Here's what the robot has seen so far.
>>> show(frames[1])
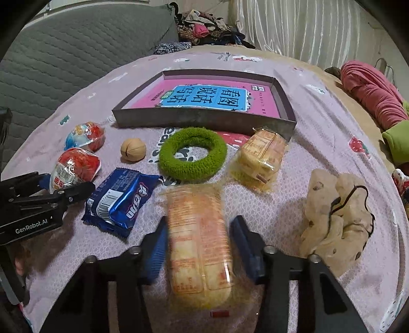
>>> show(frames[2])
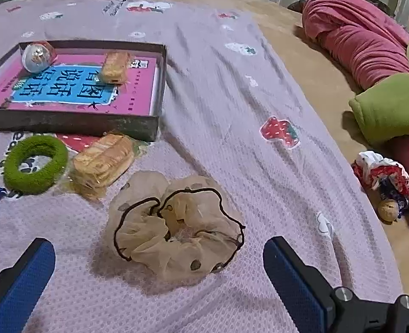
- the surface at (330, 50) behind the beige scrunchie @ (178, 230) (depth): 54.7 cm.
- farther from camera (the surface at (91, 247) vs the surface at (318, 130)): The surface at (318, 130).
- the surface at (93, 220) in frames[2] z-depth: 21.0 cm.
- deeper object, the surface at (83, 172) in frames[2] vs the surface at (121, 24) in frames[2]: The surface at (121, 24) in frames[2].
